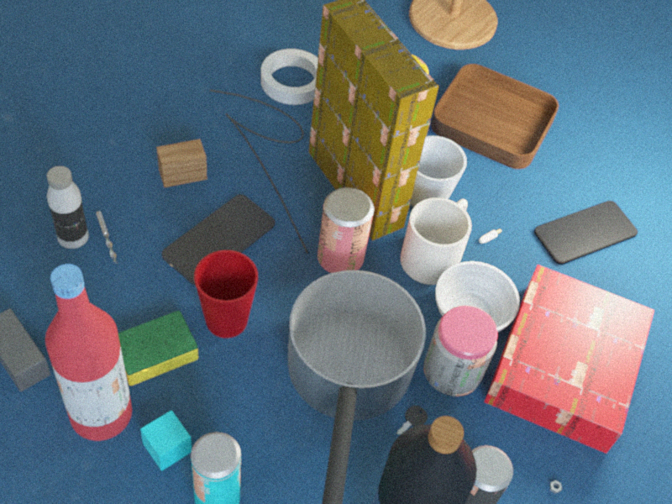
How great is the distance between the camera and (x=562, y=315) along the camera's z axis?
1.24m

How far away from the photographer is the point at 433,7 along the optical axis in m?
1.66

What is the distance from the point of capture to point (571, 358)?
1.21 metres

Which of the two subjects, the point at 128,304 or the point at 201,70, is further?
the point at 201,70

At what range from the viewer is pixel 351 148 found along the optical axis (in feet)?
4.28

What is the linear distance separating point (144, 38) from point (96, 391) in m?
0.74

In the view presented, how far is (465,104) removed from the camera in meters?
1.54

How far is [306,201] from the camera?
1394 millimetres

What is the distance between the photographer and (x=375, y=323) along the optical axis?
127.4 cm

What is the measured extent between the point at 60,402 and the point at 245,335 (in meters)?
0.25

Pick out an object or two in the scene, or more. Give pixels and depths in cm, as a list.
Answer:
- bottle [86,360]: 99.3 cm
- key [413,417]: 119.7 cm
- mug [438,229]: 135.3 cm

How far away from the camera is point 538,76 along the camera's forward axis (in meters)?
1.60

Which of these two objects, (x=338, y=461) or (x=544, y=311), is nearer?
(x=338, y=461)

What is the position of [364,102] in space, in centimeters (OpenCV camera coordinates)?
(3.8, -19.4, 121.7)

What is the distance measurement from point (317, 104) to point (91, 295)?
0.42m

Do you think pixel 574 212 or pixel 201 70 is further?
pixel 201 70

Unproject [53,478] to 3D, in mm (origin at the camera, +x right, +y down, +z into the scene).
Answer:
(-336, 269, 1112)

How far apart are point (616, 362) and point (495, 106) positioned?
52.0 cm
